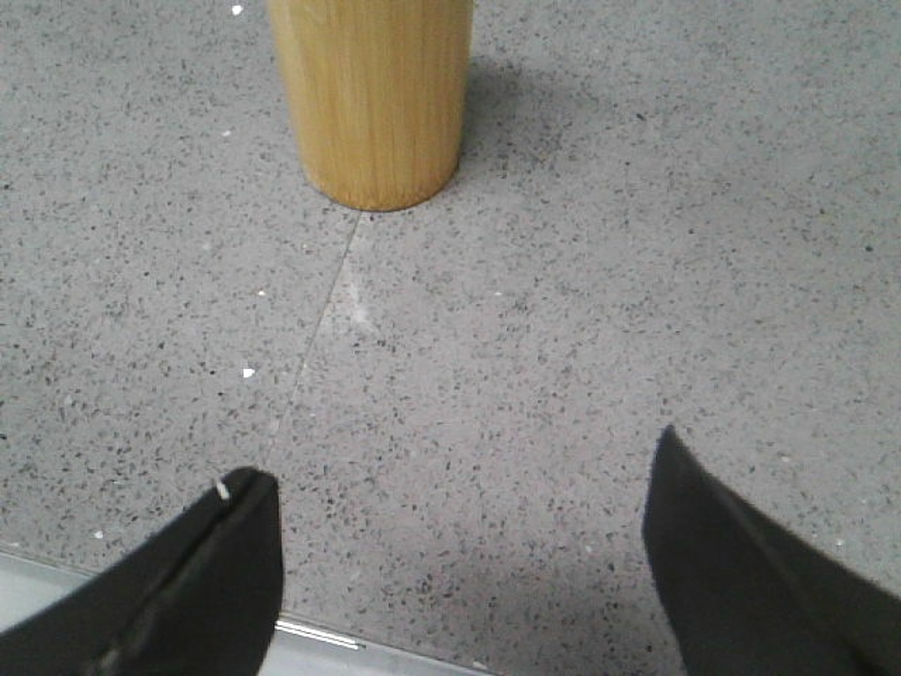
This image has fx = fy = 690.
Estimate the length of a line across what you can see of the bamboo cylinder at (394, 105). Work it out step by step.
Physical span ≈ 7.4 cm
Opposite edges: (289, 105), (462, 105)
Apparent span = 462 − 289 = 173 px
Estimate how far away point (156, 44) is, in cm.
37.9
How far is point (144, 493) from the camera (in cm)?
26.4
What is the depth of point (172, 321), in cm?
29.9
